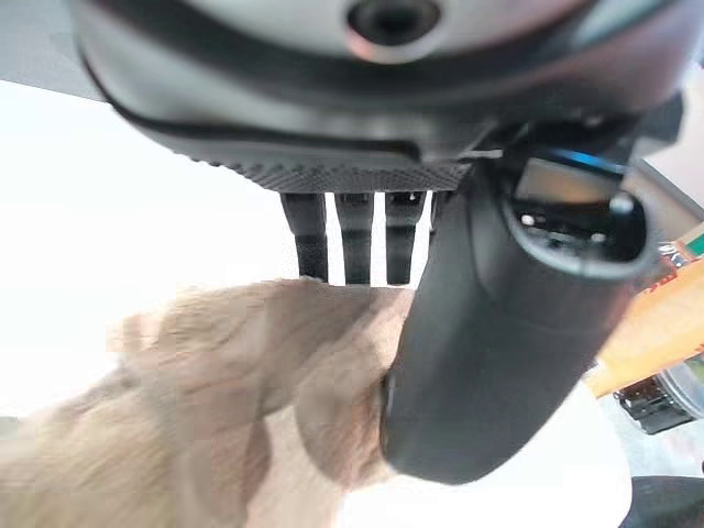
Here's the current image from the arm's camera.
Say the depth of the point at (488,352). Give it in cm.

6.2 centimetres

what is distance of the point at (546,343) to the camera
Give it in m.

0.057 metres

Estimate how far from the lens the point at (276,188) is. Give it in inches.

3.3 inches

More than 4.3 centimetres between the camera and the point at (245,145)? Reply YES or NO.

YES

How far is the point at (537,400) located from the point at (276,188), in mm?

76 millimetres

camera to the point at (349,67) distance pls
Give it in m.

0.049 metres

